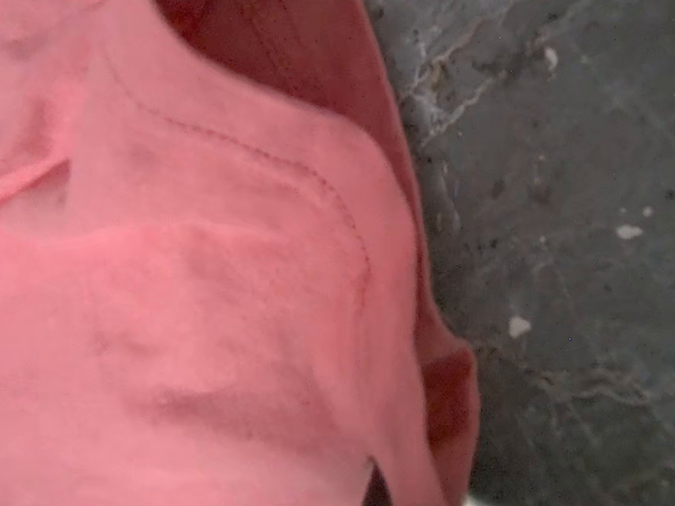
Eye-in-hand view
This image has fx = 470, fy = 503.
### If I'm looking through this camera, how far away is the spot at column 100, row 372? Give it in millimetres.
134 millimetres

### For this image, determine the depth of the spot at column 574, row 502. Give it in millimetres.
90 millimetres

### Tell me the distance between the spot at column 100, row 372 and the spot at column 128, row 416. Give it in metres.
0.013 metres

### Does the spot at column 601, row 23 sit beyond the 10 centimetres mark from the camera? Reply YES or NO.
NO

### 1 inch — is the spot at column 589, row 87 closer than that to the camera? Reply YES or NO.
NO

